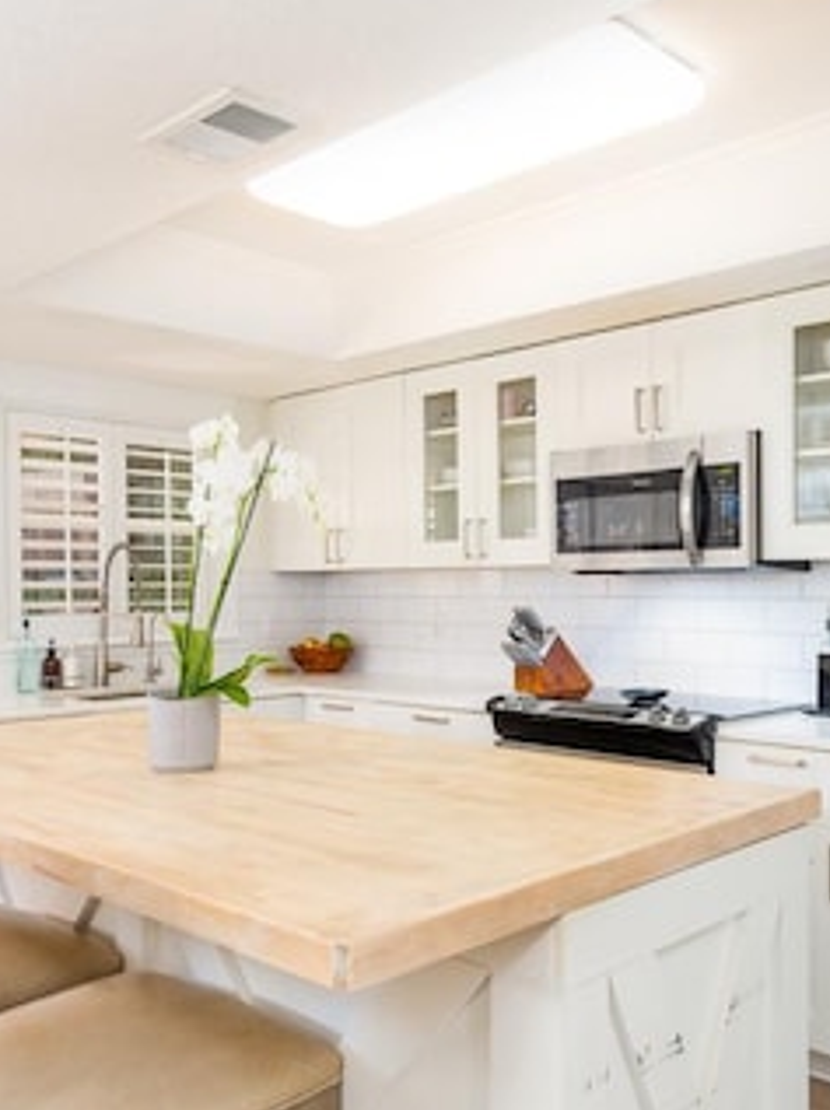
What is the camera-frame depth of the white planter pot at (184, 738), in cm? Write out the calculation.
Edges: (184, 696), (184, 773)
Real size across the line of sight: about 13.4 cm
Size in pixels = 773 - 696 = 77 px
Focal length: about 1090 px
Depth = focal length * real size / size in pixels = 1090 * 13.4 / 77 = 189.7 cm
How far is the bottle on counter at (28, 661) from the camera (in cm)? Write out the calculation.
Edges: (27, 618), (27, 695)
Real size across the line of sight: about 28.1 cm
Size in pixels = 695 - 618 = 77 px
Depth = focal length * real size / size in pixels = 1090 * 28.1 / 77 = 397.8 cm
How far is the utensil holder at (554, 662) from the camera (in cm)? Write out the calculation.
Edges: (513, 681), (593, 682)
Real size across the line of sight: about 26.7 cm
Size in pixels = sqrt((593 - 513)^2 + (682 - 681)^2) = 80 px
Depth = focal length * real size / size in pixels = 1090 * 26.7 / 80 = 363.8 cm
